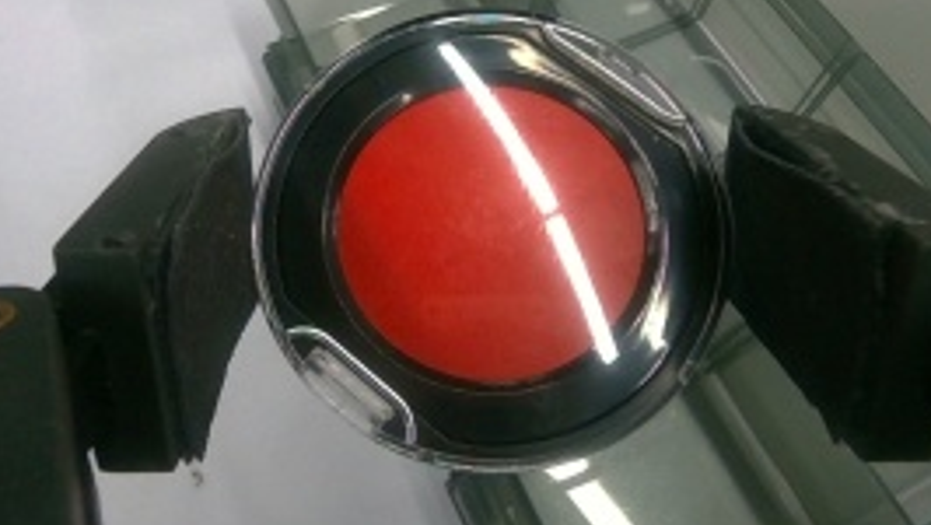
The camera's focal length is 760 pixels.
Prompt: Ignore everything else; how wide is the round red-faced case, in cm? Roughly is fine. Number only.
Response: 5

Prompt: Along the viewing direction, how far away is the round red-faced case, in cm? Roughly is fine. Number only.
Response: 9

